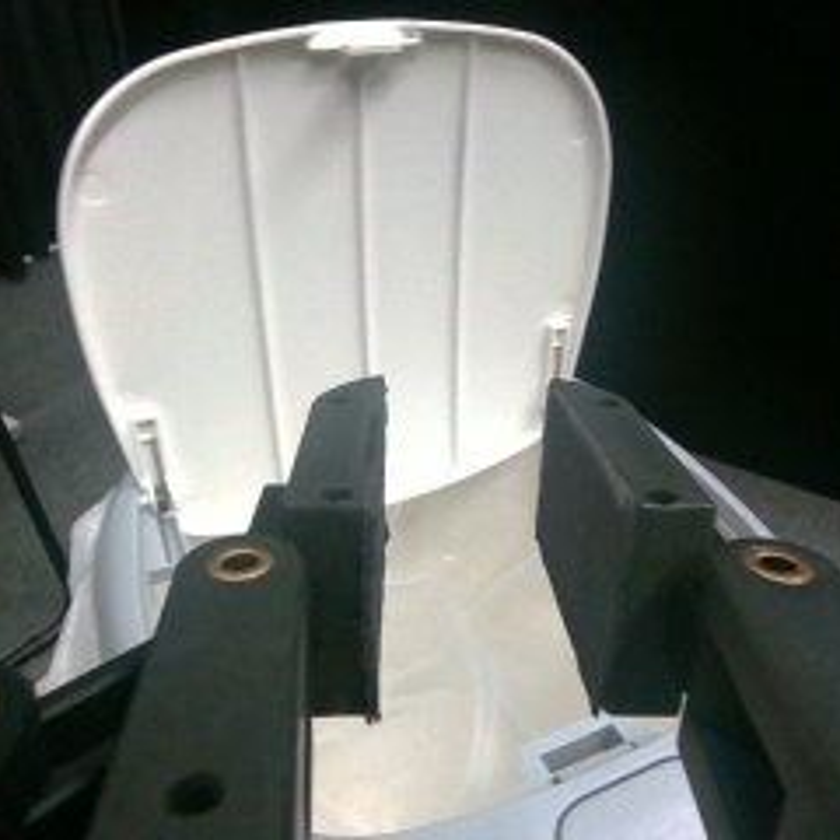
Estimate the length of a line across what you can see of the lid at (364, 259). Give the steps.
Actual size ≈ 16.9 cm
Endpoints: (73, 315), (603, 214)
Size in the image = √((603 − 73)² + (315 − 214)²) = 540 px
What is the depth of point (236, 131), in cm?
19.5
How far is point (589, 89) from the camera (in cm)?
22.7
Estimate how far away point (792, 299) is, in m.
1.22
